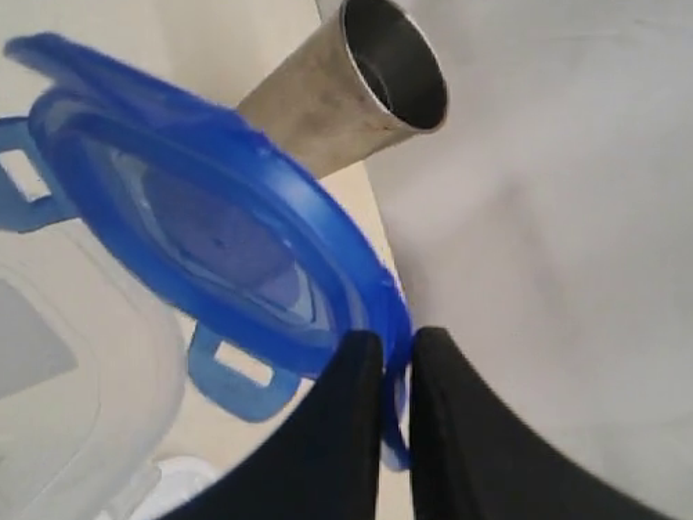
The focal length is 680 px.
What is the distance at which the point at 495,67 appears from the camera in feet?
1.648

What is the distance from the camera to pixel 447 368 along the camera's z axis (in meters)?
0.099

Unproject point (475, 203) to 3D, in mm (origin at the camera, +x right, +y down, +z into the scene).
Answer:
(100, -43, 524)

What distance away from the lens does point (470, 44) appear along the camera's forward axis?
51.5cm

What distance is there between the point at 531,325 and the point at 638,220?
0.108m

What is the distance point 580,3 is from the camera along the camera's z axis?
1.495 ft

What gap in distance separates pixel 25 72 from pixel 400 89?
0.216 m

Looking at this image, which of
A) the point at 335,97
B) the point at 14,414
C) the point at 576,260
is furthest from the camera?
the point at 576,260

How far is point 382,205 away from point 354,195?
3.0cm

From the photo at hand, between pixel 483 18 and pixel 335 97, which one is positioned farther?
pixel 483 18

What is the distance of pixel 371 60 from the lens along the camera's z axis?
425 millimetres

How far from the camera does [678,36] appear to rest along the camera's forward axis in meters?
0.416

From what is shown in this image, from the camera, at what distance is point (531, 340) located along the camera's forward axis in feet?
1.638

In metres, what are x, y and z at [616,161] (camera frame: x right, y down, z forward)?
(0.180, -0.066, 0.448)

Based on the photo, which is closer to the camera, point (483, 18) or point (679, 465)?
point (679, 465)

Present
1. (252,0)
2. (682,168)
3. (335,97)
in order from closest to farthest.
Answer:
(335,97) < (682,168) < (252,0)

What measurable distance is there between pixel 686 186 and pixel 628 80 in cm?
7.9

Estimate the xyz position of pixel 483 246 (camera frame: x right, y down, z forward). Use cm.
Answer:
(10.5, -1.0, 52.1)

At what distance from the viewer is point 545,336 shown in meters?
0.492

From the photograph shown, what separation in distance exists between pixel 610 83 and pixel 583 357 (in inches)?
7.40

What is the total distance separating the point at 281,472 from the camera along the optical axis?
0.072m

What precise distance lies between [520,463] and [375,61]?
0.381 meters

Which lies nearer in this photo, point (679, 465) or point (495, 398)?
point (495, 398)
